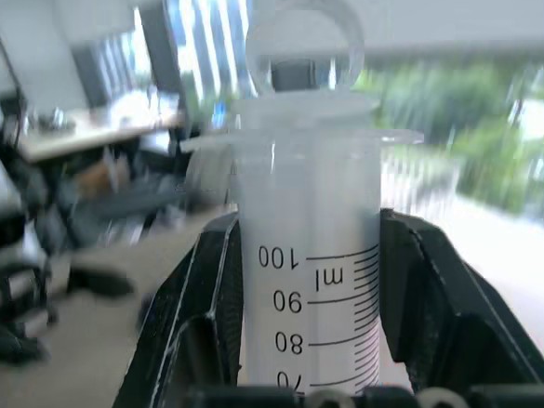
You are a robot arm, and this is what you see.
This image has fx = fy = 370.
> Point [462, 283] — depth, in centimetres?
6.4 cm
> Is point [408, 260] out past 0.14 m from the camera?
No
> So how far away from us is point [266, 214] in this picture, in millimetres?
84 mm
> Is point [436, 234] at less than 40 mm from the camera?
No
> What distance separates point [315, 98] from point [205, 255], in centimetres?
4.1 cm
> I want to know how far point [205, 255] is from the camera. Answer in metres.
0.076 m
